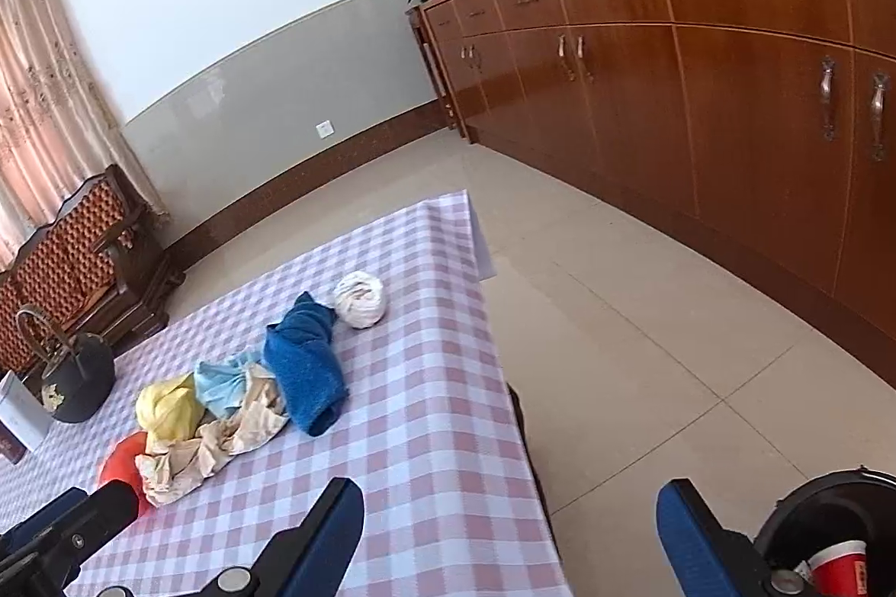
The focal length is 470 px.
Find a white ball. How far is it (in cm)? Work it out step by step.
Pixel: (359, 300)
Endpoints: (352, 327), (367, 273)
Size in pixels = sqrt((367 - 352)**2 + (327 - 273)**2) = 56 px
Real size ~ 4.6 cm
Distance from the camera = focal length * real size / size in pixels = 470 * 4.6 / 56 = 38.6 cm
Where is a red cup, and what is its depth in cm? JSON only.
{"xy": [838, 570], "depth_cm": 38.6}
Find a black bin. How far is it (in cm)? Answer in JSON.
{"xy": [875, 512], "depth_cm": 36.4}
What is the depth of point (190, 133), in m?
1.92
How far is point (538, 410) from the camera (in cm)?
86.1
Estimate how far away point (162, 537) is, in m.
0.28
